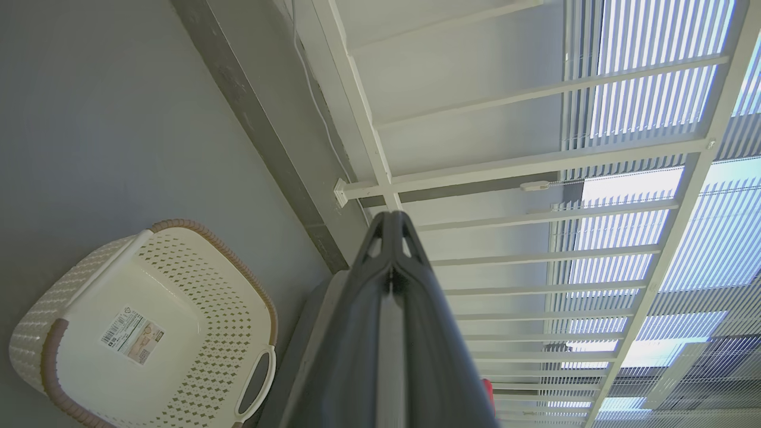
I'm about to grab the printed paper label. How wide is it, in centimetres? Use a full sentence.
For the printed paper label, the width is 7.2 centimetres.

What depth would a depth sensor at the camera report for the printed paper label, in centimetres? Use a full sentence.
The depth of the printed paper label is 39.9 centimetres.

